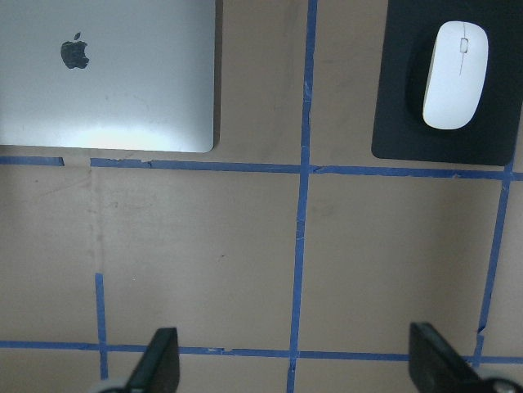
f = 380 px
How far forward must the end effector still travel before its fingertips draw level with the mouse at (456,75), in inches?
Measured along the approach axis, the fingertips are short of the mouse at (456,75) by 9.9 inches.
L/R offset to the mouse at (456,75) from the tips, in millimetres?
The left-right offset of the mouse at (456,75) with respect to the end effector is 191 millimetres to the right.
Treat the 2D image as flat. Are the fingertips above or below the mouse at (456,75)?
The fingertips appear below the mouse at (456,75) in the 2D image.
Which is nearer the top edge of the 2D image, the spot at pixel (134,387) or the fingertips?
The fingertips are closer to the top edge than the spot at pixel (134,387).
